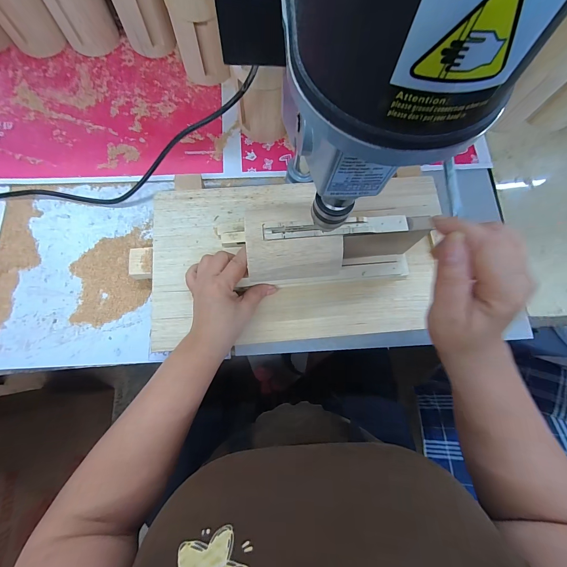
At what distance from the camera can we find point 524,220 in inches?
17.33

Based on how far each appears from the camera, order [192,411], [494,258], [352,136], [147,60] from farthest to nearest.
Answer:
[147,60] > [192,411] > [494,258] > [352,136]

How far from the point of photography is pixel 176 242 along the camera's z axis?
0.377 m

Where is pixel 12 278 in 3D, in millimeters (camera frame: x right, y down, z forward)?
(-357, -7, 379)

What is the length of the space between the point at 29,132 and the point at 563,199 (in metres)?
0.812

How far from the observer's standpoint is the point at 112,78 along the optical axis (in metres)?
0.465

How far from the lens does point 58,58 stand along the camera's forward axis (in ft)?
1.529

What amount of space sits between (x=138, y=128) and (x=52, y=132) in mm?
126

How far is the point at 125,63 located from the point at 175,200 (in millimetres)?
289

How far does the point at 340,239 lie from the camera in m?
0.298

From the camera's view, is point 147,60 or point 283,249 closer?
point 283,249

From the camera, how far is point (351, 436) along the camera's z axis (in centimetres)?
35.0

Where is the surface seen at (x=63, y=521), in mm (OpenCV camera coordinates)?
(-169, 182, 224)

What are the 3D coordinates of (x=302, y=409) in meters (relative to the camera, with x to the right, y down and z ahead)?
(0.026, 0.171, 0.402)

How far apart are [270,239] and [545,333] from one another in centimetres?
92.0

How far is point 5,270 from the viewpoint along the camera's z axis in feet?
1.246

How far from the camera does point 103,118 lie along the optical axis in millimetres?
449

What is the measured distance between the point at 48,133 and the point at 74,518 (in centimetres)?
49.8

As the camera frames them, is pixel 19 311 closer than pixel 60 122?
Yes

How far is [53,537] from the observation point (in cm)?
21.6

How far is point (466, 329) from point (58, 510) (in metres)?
0.339

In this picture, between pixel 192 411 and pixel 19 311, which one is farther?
pixel 19 311

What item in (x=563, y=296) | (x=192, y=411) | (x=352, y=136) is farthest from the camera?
(x=563, y=296)
